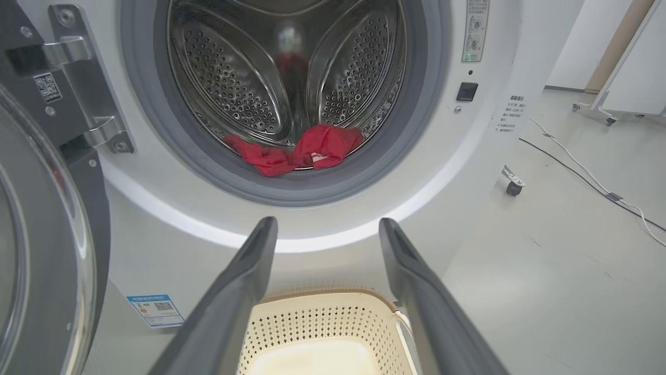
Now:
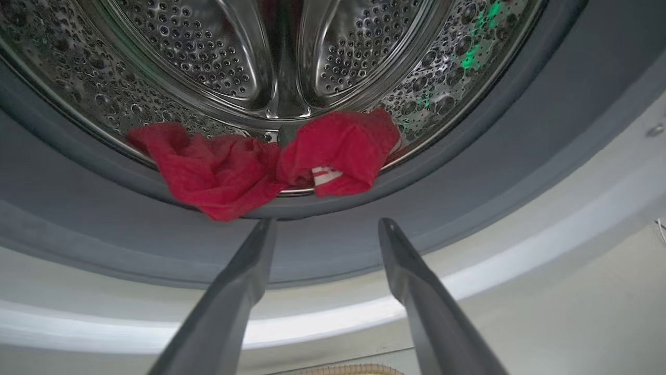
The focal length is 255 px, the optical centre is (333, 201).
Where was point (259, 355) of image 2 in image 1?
[303, 259]
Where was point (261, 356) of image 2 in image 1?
[304, 261]
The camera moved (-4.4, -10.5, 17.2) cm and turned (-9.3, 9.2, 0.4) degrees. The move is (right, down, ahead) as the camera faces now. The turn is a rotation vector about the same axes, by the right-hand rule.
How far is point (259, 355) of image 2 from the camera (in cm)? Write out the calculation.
In image 1: (303, 259)
Lens distortion: small
With the camera's turn undone = (303, 259) rotated by (9.3, -9.2, -0.4) degrees = (262, 218)
Parallax in y = 218 - 355 = -137 px
Pixels from centre = 218 - 201 = 17 px
Depth = (focal length × move down - pixels from centre × move ahead) / parallax = (255 × (-10.5) - 17 × 17.2) / (-137) = (-2677.5 - 292.4) / (-137) = -2969.9 / (-137) = 21.7 cm
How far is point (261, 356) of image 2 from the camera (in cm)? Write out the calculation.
In image 1: (304, 261)
Lens distortion: small
With the camera's turn undone = (304, 261) rotated by (9.3, -9.2, -0.4) degrees = (263, 220)
Parallax in y = 220 - 356 = -136 px
Pixels from centre = 220 - 201 = 19 px
Depth = (focal length × move down - pixels from centre × move ahead) / parallax = (255 × (-10.5) - 19 × 17.2) / (-136) = (-2677.5 - 326.8) / (-136) = -3004.3 / (-136) = 22.1 cm
